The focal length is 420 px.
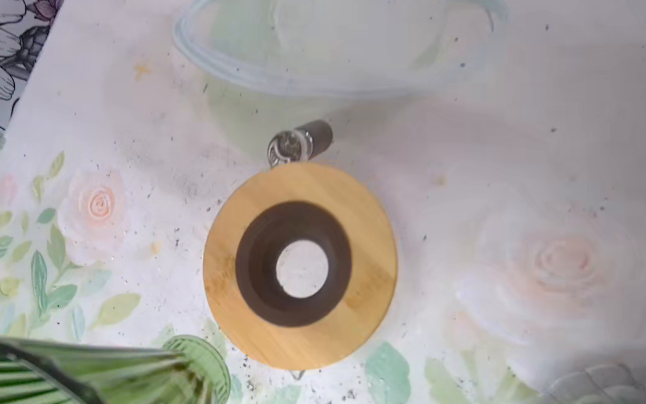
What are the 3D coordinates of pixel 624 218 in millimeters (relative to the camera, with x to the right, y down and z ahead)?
(175, 14, 307)

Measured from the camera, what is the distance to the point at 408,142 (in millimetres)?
344

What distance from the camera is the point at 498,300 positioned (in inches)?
12.05

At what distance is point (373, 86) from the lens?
0.359 m

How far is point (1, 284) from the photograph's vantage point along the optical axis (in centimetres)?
39.4

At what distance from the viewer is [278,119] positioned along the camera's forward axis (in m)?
0.369

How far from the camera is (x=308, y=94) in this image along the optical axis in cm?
36.9

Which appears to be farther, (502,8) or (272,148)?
(502,8)

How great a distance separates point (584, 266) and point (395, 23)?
0.207m

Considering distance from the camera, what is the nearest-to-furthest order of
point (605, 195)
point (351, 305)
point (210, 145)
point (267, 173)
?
point (351, 305), point (267, 173), point (605, 195), point (210, 145)

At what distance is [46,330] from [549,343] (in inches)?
17.07

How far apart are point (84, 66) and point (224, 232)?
332mm

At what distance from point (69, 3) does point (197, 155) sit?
25.5 centimetres

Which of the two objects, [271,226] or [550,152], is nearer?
[271,226]

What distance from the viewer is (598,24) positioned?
0.338 meters

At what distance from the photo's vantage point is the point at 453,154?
0.335 meters

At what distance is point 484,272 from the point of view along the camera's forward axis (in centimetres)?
31.2

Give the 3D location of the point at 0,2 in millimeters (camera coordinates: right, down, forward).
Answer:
(-377, -223, 452)

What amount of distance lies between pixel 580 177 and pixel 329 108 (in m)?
0.171

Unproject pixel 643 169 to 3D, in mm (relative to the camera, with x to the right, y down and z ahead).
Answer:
(184, -13, 312)

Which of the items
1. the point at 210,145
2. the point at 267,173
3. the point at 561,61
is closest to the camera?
the point at 267,173

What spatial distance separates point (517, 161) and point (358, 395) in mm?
184

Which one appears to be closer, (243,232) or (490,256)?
(243,232)
